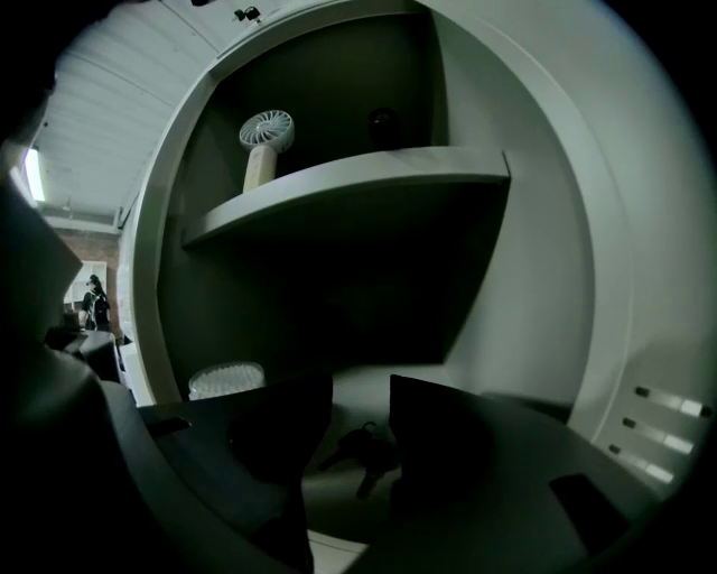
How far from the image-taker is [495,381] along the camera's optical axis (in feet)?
0.34

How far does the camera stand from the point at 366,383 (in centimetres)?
22.7

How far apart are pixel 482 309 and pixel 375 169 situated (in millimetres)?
143

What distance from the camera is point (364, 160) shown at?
0.283 ft

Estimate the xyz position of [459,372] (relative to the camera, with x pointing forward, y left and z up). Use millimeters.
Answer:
(184, -129, -105)

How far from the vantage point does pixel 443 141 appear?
0.16 m

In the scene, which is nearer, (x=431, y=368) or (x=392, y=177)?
(x=392, y=177)

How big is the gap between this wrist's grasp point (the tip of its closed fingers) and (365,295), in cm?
33.5

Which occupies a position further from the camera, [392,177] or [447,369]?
[447,369]

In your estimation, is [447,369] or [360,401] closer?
[360,401]

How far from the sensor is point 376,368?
0.900 feet

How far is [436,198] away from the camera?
13.3 centimetres

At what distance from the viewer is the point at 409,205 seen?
0.489 ft

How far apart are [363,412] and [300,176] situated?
0.23 meters

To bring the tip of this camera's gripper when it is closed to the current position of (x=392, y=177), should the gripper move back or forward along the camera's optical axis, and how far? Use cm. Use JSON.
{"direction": "back", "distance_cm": 2.2}

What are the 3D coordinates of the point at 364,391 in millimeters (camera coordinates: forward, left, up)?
(207, -8, -137)

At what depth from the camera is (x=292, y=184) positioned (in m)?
0.10

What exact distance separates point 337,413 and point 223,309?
7.56 inches

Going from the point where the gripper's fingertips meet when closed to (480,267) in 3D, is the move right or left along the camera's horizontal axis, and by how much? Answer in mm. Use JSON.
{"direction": "right", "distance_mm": 117}

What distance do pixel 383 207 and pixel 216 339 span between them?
24.7 cm

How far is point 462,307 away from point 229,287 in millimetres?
301

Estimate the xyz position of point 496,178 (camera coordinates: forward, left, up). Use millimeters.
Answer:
(74, -84, 67)

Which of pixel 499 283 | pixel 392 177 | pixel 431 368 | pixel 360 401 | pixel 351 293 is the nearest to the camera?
pixel 392 177

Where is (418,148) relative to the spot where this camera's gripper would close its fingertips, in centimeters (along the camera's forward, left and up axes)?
(-2.7, -4.2, 13.7)

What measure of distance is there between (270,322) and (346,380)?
0.16 m

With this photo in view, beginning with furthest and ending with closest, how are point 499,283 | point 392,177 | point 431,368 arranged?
point 431,368 > point 499,283 > point 392,177

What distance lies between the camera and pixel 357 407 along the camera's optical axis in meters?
0.17
